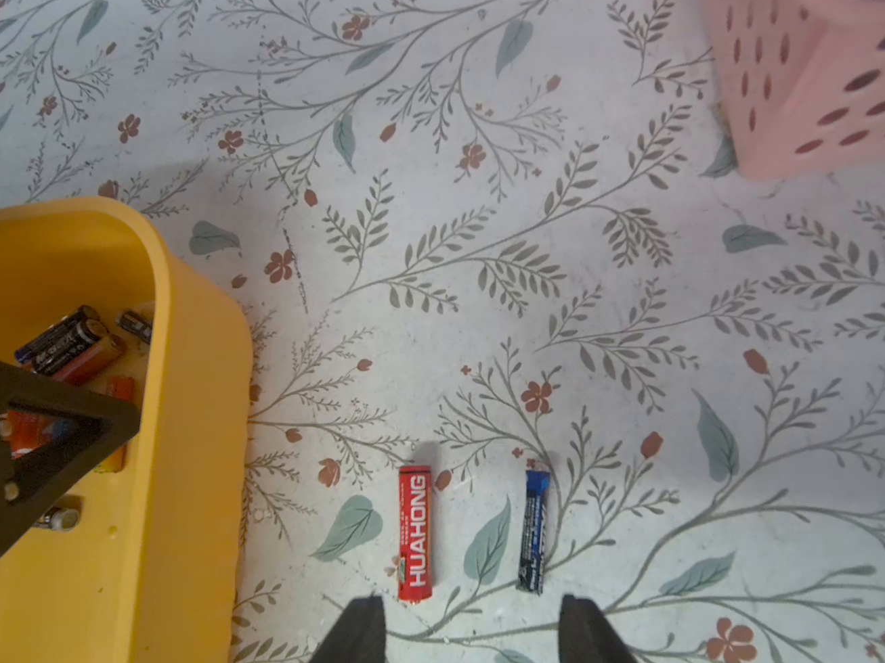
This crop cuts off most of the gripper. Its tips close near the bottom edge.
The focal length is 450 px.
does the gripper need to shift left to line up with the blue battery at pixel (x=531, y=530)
Nope
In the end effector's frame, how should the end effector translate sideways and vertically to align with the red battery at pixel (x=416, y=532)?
Move 2.2 cm to the left and 4.5 cm down.
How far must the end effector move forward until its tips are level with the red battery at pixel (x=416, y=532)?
Around 7.0 cm to go.
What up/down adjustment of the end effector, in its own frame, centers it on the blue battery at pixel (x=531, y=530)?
Go 4.0 cm down.
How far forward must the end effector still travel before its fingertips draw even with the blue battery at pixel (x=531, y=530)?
The blue battery at pixel (x=531, y=530): 6.6 cm.
